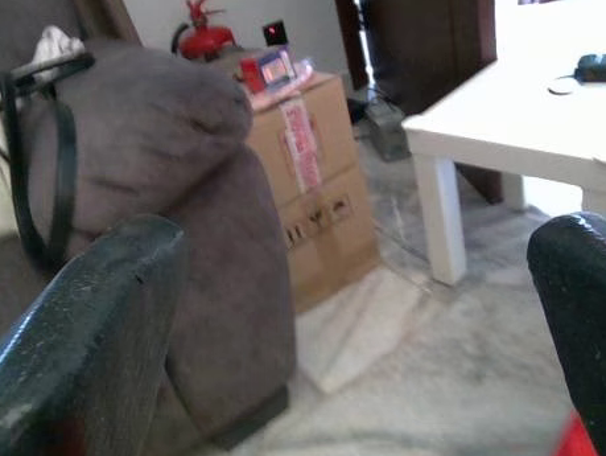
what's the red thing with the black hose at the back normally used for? It's a fire extinguisher, used for putting out small fires.
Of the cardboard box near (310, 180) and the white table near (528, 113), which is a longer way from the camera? the cardboard box
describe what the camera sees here An indoor room with a gray-brown padded sofa or recliner on the left, a taped cardboard box with small items on top, a white table on the right, and dark gripper fingers in the foreground.
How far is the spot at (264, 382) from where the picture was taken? 817 mm
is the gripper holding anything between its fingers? No, there's nothing held between the fingers.
